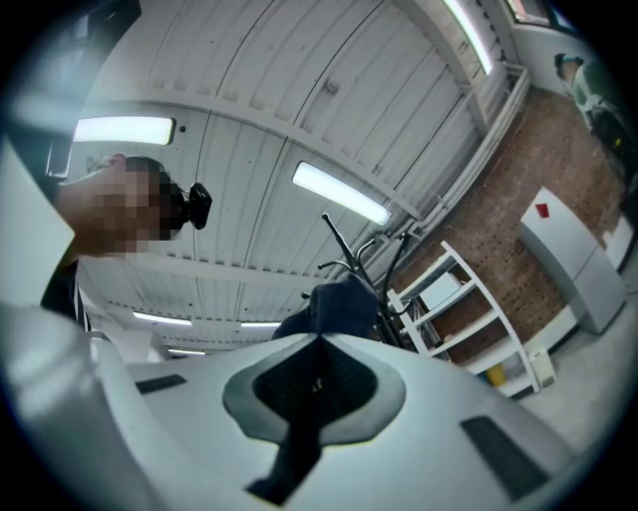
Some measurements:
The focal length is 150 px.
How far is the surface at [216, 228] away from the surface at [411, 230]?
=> 271 cm
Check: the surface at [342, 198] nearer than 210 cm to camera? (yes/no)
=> yes
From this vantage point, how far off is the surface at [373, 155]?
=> 147 cm
